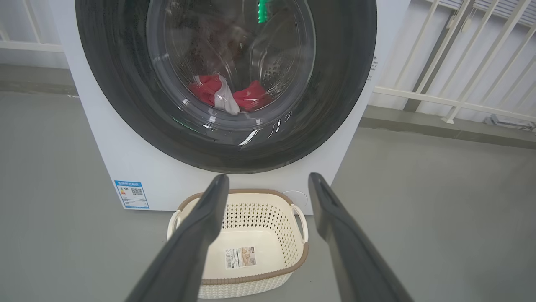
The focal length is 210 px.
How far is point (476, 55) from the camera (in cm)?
112.1
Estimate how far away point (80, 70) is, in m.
0.348
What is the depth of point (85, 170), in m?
0.694
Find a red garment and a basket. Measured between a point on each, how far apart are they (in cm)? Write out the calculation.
Red garment: pixel (252, 99), depth ~ 49.2 cm
Basket: pixel (257, 252), depth ~ 54.6 cm
Offset across the image ~ 39.3 cm
Depth offset = 54.6 - 49.2 = 5.4 cm
Total distance = sqrt(offset across the image**2 + depth offset**2) = sqrt(39.3**2 + 5.4**2) = 39.7 cm
